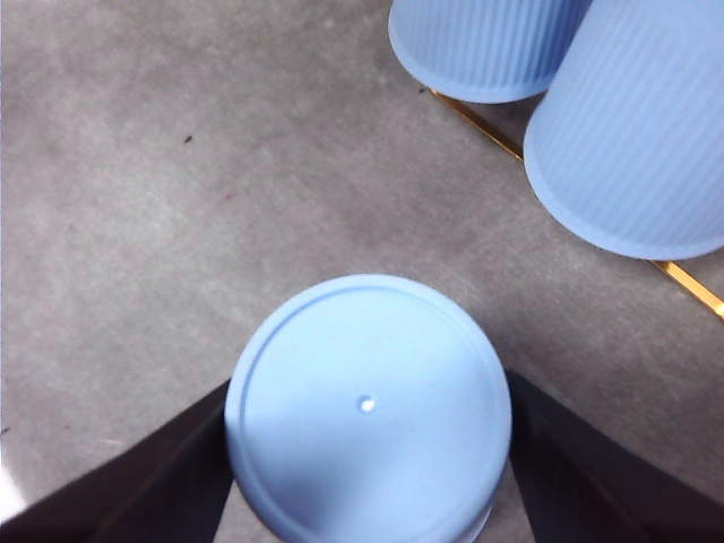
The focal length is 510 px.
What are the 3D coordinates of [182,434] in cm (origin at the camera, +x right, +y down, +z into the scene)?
(-3.4, 3.0, 9.3)

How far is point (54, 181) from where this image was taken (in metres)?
0.265

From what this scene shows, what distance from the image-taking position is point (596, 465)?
8.1 centimetres

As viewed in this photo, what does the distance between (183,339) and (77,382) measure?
0.163 ft

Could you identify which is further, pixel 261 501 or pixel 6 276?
pixel 6 276

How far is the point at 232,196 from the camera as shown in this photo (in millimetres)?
249

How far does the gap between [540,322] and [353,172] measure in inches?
4.33

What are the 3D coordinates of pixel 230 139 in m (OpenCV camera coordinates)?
(-0.072, -0.067, 0.261)

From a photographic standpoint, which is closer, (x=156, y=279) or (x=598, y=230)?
(x=598, y=230)

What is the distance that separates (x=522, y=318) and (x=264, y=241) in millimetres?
121

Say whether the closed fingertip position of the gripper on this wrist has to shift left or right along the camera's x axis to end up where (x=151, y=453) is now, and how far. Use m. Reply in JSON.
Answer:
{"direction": "left", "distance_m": 0.038}

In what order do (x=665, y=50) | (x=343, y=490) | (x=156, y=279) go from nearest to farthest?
(x=343, y=490)
(x=665, y=50)
(x=156, y=279)

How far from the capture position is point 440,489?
0.306 ft

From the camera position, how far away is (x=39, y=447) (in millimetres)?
217

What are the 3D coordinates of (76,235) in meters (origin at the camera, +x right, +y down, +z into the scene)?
(-0.145, -0.017, 0.252)

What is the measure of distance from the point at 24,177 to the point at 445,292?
22.7 centimetres

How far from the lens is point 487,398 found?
99 millimetres

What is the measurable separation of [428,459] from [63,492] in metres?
0.060

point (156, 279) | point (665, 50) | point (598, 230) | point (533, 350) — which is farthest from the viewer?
point (156, 279)

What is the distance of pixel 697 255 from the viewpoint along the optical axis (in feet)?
0.548

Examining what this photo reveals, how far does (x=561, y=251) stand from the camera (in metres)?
0.219

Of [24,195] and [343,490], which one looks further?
[24,195]

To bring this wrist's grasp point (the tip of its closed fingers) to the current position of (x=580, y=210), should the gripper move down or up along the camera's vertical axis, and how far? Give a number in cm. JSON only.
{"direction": "up", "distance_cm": 4.9}

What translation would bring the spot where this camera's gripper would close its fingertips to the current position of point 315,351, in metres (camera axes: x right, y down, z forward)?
(-0.013, -0.013, -0.017)

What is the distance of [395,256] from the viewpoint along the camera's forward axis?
228mm

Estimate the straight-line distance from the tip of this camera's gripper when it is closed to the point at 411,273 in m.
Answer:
0.106

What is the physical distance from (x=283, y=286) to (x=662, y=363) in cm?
15.8
